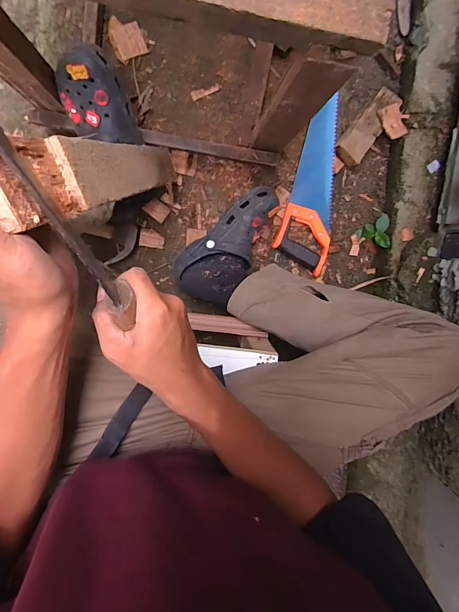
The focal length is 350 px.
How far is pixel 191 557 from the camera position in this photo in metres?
0.25

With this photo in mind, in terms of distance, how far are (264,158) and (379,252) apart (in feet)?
1.06

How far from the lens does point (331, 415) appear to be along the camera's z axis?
1.594ft

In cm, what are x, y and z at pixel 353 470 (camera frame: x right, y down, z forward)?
(29.5, 39.1, 83.9)

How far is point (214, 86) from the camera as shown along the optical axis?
2.353 ft

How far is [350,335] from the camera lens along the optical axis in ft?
1.84

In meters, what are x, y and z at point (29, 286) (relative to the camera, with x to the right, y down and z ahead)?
(-0.130, -0.013, 0.229)

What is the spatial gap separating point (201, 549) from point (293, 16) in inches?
17.61

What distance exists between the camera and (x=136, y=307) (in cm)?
30.8

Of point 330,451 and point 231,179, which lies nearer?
point 330,451

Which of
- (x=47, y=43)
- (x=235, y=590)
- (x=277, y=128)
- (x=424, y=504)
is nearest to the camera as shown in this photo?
(x=235, y=590)

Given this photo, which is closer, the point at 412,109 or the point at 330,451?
the point at 330,451

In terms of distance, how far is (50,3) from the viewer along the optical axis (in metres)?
0.66

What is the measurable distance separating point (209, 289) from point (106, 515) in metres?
0.45

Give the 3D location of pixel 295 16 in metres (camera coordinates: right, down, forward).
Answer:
(0.059, -0.258, 0.314)

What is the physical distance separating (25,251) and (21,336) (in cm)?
7.1

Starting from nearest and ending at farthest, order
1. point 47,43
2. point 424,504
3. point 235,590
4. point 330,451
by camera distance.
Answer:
point 235,590, point 330,451, point 47,43, point 424,504

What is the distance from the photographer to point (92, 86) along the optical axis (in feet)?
1.78

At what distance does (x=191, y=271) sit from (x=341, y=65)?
40.5cm

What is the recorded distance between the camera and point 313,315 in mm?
586

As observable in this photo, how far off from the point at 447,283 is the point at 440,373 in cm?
25.6

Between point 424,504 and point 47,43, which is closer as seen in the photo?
point 47,43

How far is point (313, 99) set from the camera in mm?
453
